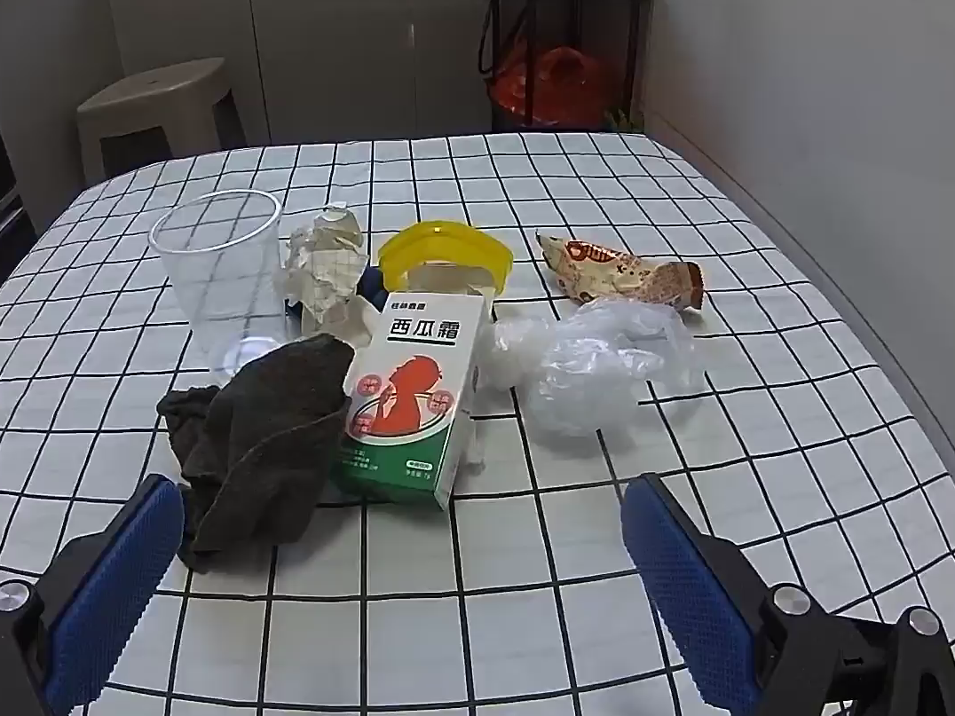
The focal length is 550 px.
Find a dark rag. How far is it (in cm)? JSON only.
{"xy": [254, 443], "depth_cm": 20.5}
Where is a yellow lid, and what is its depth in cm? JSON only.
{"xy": [455, 243], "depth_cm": 28.3}
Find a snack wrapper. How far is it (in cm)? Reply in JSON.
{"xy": [588, 271], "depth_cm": 34.2}
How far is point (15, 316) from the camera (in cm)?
37.0
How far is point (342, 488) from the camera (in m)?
0.233
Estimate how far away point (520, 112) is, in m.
0.858
